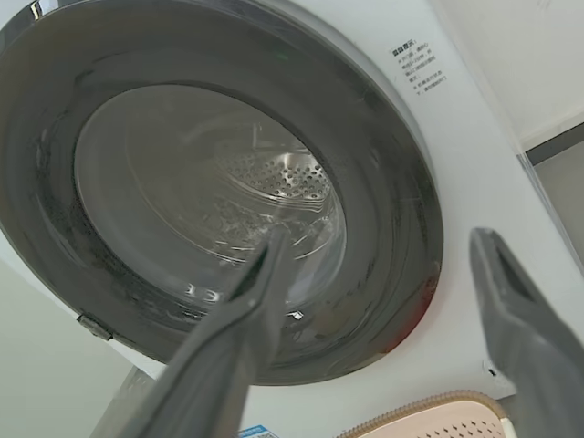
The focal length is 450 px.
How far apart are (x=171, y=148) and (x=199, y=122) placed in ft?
0.17

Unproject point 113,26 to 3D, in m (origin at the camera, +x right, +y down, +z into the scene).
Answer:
(-0.136, -0.149, 0.373)

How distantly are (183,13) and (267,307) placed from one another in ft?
1.02

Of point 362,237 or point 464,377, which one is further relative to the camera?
point 464,377

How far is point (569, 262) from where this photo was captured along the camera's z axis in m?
0.46

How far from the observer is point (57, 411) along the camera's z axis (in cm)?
132.7

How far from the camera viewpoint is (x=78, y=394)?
1.38 m

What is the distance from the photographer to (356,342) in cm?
51.6

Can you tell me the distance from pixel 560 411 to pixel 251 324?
0.06m

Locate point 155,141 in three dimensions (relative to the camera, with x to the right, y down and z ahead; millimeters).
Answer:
(-148, -85, 529)

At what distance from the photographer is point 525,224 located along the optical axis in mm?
439

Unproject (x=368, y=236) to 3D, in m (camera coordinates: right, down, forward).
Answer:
(0.075, 0.018, 0.446)

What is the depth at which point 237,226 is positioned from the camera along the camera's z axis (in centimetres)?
59.4

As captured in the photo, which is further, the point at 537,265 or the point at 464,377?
the point at 464,377

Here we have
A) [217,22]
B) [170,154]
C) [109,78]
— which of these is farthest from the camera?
[170,154]

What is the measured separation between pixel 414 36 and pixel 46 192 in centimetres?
41.6

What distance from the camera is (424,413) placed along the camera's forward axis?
0.55m

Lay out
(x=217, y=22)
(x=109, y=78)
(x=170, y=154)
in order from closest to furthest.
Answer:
(x=217, y=22)
(x=109, y=78)
(x=170, y=154)

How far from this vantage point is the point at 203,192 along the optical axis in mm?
571

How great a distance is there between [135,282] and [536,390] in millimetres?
584

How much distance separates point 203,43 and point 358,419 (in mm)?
579

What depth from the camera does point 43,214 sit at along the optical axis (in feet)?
1.79

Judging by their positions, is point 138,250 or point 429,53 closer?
point 429,53
